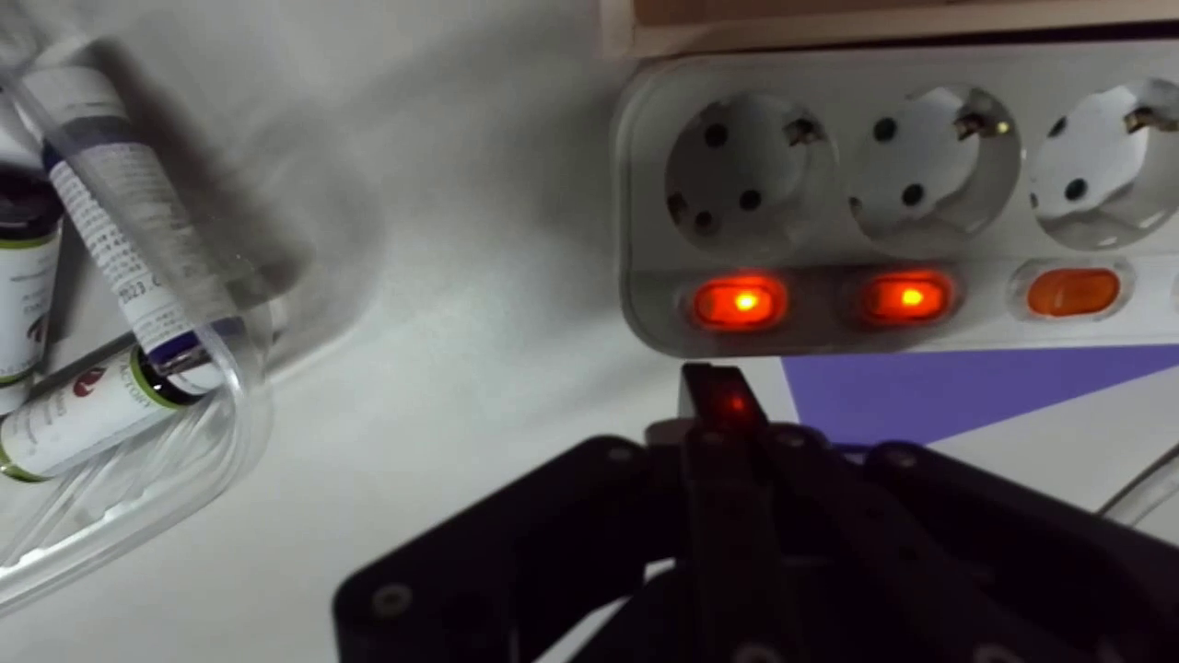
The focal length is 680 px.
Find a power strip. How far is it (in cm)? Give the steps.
Location: (841, 253)
Endpoints: (894, 48), (904, 351)
Size in pixels = √((904 − 894)² + (351 − 48)²) = 303 px
Physical size ≈ 7.2 cm
Distance from the camera = focal length × physical size / size in pixels = 680 × 7.2 / 303 = 16.2 cm
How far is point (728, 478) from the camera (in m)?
0.107
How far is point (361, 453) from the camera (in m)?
0.230
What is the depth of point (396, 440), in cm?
22.9
